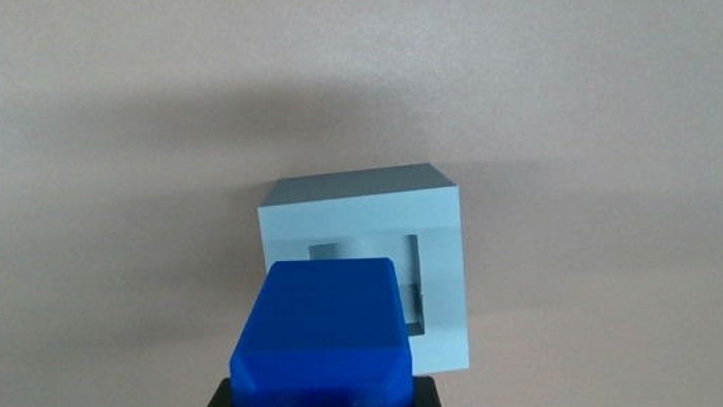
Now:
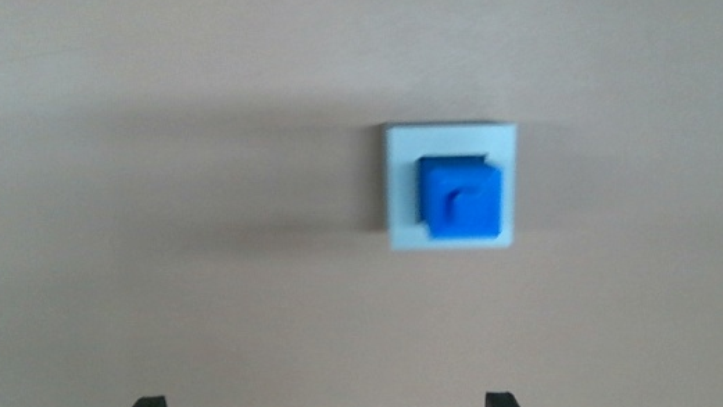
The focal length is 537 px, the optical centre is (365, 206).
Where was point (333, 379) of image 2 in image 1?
out of view
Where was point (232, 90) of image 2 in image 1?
[35, 162]
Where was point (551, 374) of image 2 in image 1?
out of view
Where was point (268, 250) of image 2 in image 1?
[122, 381]
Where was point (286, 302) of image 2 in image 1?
out of view
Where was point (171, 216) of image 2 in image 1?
out of view
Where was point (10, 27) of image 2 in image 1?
out of view
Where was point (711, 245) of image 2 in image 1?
out of view
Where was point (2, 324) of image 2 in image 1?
out of view
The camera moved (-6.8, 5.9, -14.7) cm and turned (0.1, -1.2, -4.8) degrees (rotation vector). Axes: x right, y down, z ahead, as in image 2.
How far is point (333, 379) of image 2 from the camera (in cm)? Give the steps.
Same point in image 1: out of view, so can't triangulate
Depth ≈ 51.4 cm
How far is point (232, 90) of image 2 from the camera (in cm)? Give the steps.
Same point in image 1: (35, 162)
Lens distortion: small
Corrected for the turn = (35, 162) rotated by (-0.1, 1.2, 4.8) degrees = (55, 137)
Shift in x = 55 - 232 = -177 px
Pixels from centre = 55 - 365 = -310 px
Depth = (focal length * move right - pixels from centre * move ahead) / shift = (537 * (-6.8) - (-310) * (-14.7)) / (-177) = (-3651.6 - 4557) / (-177) = -8208.6 / (-177) = 46.4 cm
